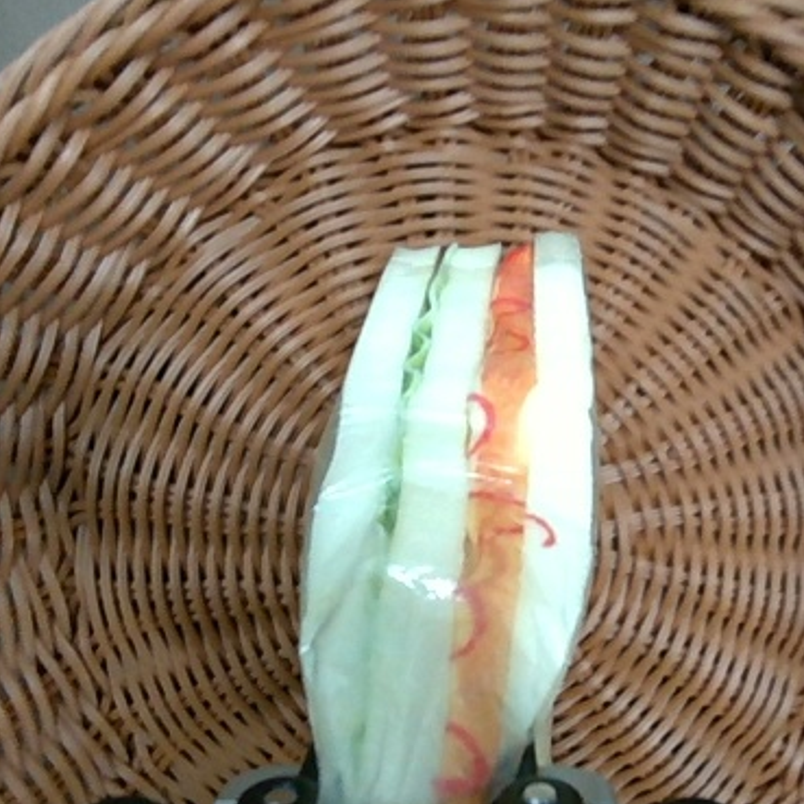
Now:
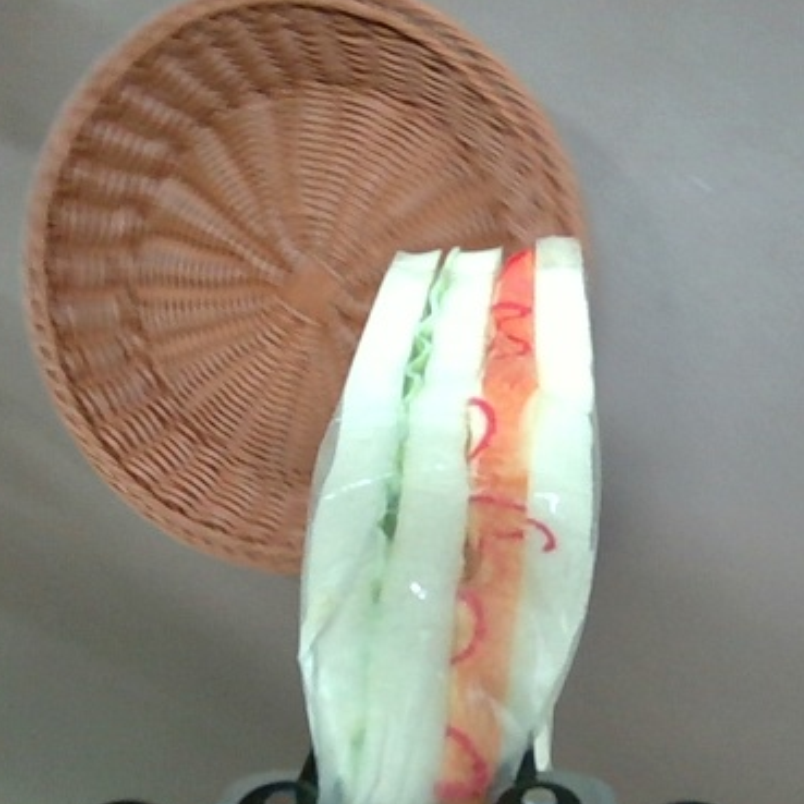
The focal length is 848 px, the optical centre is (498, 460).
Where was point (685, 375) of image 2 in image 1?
out of view
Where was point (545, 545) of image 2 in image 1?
moved
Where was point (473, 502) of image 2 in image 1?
moved
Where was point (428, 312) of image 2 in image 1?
moved
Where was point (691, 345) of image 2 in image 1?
out of view
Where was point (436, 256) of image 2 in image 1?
moved
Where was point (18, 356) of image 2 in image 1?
out of view
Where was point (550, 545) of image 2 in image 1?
moved
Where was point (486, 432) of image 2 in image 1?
moved
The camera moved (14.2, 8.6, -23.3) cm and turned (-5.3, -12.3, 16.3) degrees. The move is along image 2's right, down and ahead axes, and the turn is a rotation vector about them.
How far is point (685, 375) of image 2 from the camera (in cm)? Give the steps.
In image 1: out of view, so can't triangulate
Depth by eye ≈ 45.9 cm
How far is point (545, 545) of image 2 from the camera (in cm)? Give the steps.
In image 1: it moved, so can't triangulate
Depth by eye ≈ 15.0 cm
